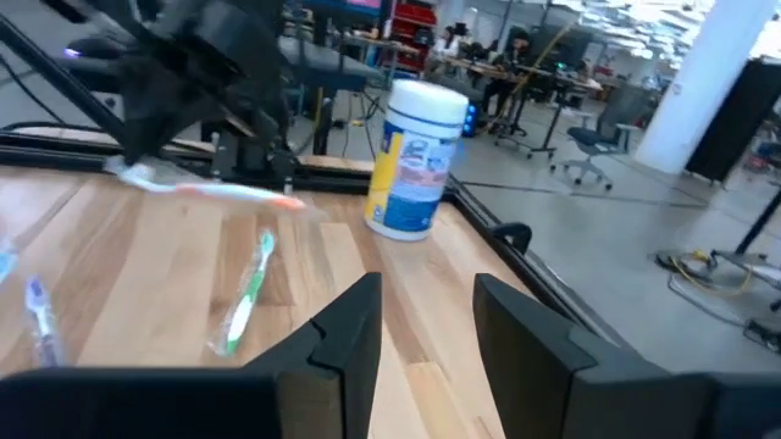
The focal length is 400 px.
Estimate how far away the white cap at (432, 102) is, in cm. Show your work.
Actual size: about 10.1 cm
Edges: (390, 92), (465, 111)
Apparent size = sqrt((465 - 390)^2 + (111 - 92)^2) = 77 px
Depth = focal length * actual size / apparent size = 400 * 10.1 / 77 = 52.5 cm
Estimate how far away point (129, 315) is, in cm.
35.5
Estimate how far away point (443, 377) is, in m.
0.37
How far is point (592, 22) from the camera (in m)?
5.07
